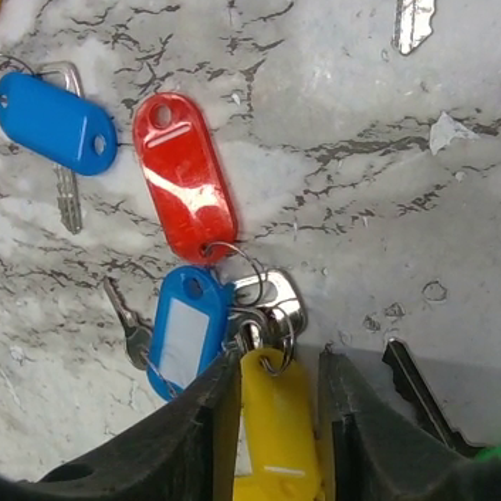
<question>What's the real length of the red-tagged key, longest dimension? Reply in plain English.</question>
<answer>around 48mm</answer>
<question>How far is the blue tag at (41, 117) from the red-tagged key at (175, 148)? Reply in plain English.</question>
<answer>Around 51mm, point to point.</answer>
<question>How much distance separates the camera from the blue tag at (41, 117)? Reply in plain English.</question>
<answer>It's about 171mm away.</answer>
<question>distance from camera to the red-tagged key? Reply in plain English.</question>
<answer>154mm, roughly.</answer>
